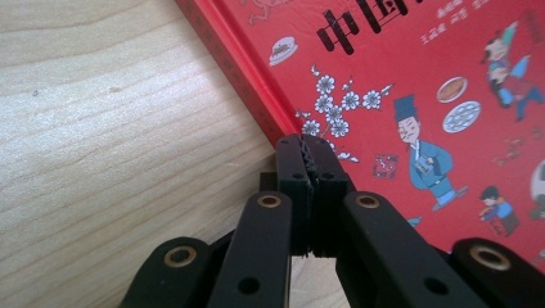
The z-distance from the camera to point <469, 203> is 11.5cm.
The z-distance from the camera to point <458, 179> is 11.1cm.
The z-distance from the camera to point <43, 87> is 7.8cm.
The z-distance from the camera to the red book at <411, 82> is 10.3cm.
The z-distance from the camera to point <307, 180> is 7.1cm.
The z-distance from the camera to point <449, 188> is 11.1cm.
